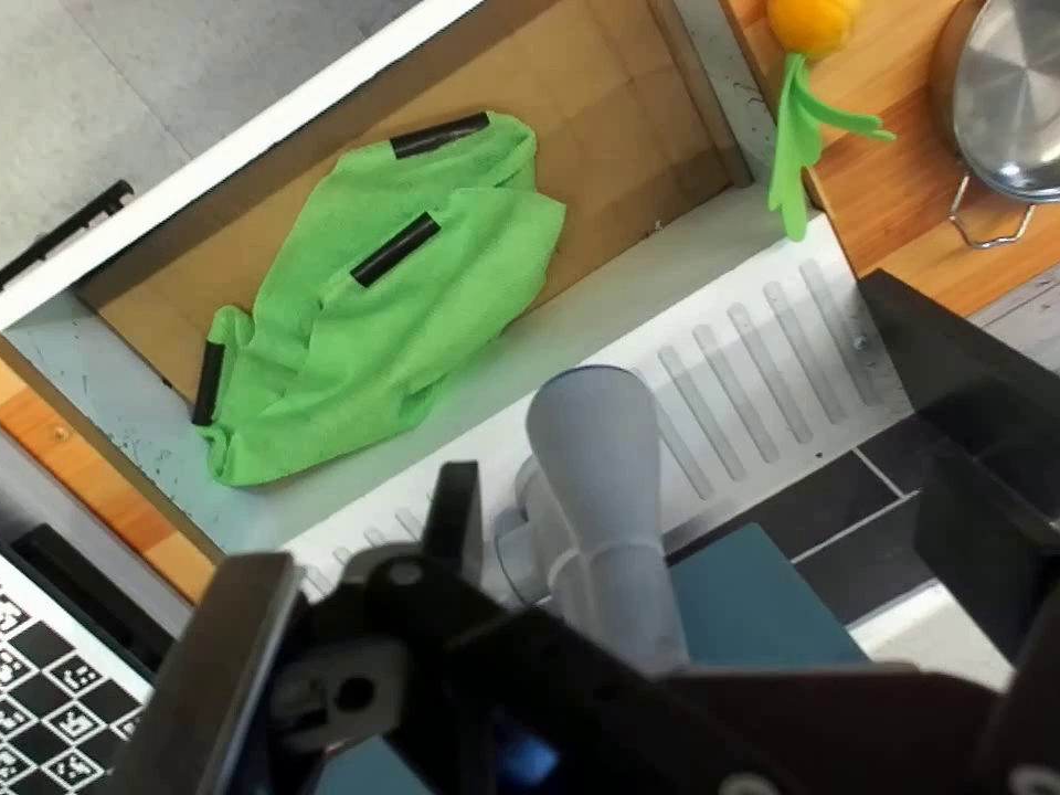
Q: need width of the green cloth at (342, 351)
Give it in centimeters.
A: about 11 cm
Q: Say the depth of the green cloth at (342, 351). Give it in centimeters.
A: about 42 cm
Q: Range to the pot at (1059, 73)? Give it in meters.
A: about 0.33 m
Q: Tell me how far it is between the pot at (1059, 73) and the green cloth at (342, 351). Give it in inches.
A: about 14 in
